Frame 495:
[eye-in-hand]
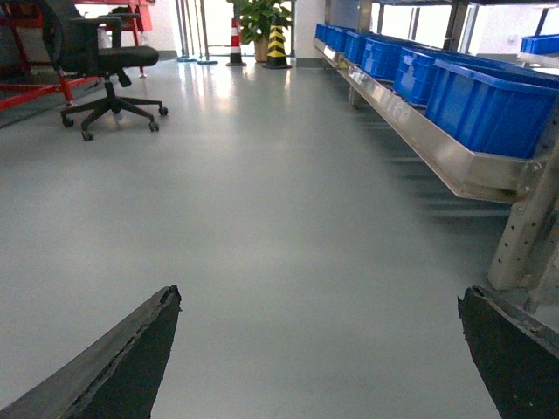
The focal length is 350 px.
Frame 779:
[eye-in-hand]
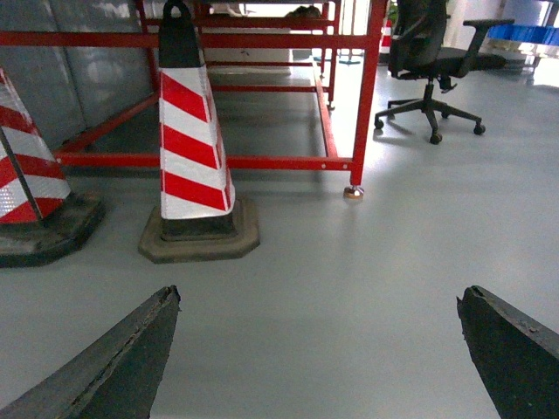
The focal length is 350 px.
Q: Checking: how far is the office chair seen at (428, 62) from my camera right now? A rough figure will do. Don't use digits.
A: One thousand seven hundred eighty-nine millimetres
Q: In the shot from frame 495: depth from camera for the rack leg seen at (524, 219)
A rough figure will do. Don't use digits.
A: Seven hundred eighty-six millimetres
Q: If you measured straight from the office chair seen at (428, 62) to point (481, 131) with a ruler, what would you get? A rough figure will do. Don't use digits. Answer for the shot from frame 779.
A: Five hundred seventy-five millimetres
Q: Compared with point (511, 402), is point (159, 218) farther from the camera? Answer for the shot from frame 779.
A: Yes
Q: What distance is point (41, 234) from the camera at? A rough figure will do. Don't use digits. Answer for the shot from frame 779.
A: One thousand twenty-four millimetres
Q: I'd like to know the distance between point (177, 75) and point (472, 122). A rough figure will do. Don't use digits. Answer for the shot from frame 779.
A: Two thousand seventy-eight millimetres
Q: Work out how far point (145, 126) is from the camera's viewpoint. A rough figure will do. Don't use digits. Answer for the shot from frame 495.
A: Two thousand two hundred fifteen millimetres
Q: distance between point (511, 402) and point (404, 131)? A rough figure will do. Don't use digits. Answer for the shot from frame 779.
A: Two thousand two hundred nineteen millimetres
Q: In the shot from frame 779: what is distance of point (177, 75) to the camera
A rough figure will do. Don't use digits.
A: Eight hundred eighty-seven millimetres
